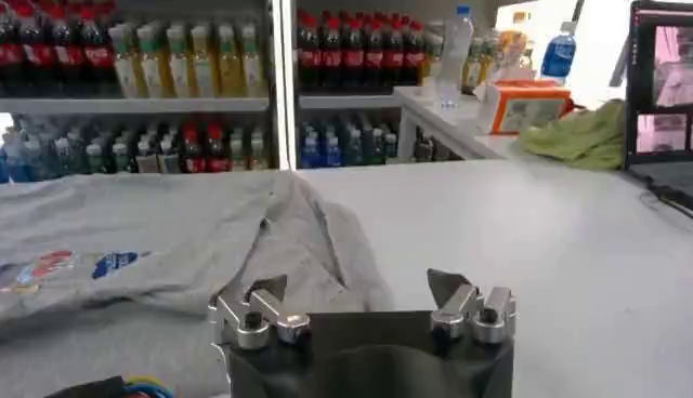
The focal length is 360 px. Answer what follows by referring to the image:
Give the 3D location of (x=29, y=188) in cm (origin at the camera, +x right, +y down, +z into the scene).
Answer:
(-36.9, -1.9, 40.7)

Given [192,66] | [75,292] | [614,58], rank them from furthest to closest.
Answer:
[614,58] → [192,66] → [75,292]

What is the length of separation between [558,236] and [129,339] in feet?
1.334

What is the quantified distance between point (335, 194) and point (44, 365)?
302 mm

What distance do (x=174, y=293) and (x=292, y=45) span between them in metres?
0.899

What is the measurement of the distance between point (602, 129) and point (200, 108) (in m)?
1.037

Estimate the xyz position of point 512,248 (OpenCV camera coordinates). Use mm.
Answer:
(164, 43, 360)

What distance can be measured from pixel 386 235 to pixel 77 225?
31.0 cm

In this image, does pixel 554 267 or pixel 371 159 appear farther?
pixel 371 159

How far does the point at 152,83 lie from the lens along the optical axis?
106.6 centimetres

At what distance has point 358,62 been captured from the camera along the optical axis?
1.173m

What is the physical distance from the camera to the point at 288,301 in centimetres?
28.1

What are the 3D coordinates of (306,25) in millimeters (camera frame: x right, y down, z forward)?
(-137, -563, 1116)

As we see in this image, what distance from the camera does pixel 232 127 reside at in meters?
1.311

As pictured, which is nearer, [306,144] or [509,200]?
[509,200]

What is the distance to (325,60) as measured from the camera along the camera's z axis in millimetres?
1152

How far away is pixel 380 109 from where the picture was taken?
56.79 inches

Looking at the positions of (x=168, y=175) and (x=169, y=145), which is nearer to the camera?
(x=168, y=175)

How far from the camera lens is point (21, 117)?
124.3 cm

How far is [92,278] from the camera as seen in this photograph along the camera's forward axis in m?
0.291

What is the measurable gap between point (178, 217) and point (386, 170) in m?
0.278

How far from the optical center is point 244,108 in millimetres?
1145

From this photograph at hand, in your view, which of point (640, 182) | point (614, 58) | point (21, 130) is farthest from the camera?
point (614, 58)
